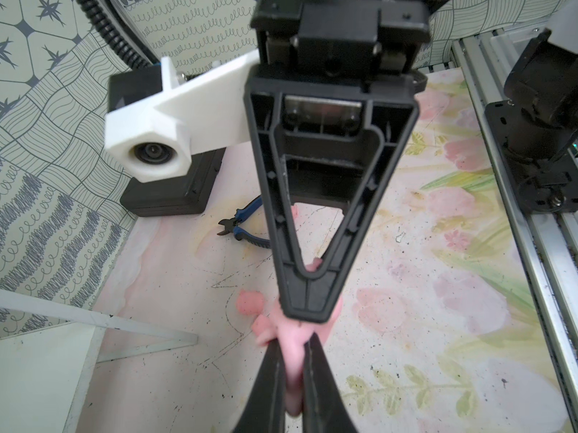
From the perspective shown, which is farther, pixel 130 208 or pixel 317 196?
pixel 130 208

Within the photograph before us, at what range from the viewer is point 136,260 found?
1.695 feet

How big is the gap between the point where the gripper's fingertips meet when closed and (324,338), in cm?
1.3

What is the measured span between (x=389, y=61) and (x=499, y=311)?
319mm

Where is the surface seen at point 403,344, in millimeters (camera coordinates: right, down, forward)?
(139, 144, 294)

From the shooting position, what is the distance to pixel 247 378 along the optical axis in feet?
1.097

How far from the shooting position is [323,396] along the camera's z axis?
0.066 meters

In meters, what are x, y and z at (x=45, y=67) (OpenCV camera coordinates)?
(-0.460, -0.264, 0.461)

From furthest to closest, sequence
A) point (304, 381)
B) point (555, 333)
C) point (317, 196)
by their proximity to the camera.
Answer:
point (555, 333) > point (317, 196) > point (304, 381)

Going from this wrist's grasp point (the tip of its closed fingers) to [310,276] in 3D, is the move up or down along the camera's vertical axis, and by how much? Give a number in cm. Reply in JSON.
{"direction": "up", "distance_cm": 2.9}

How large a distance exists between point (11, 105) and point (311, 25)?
1.944ft

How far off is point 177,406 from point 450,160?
53.7 cm

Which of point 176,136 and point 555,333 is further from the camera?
point 555,333

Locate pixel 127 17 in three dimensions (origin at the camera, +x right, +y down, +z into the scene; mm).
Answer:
(-389, -450, 583)

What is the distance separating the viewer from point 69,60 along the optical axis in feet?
1.634

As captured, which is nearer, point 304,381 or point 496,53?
point 304,381

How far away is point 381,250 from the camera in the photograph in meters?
0.356

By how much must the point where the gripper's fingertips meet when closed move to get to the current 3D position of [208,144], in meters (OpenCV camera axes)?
(-0.046, -0.086, 0.039)

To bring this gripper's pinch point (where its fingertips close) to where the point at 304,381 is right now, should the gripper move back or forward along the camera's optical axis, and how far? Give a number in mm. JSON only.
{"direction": "back", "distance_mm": 20}

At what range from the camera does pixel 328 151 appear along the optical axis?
3.98 inches

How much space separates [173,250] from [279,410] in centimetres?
48.6

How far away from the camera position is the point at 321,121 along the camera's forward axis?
0.096 metres

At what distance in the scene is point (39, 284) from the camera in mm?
444

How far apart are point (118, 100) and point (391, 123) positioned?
0.395 ft

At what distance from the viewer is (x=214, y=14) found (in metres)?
0.554

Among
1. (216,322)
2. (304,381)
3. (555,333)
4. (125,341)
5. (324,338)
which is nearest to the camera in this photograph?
(304,381)

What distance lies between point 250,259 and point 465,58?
57.5 cm
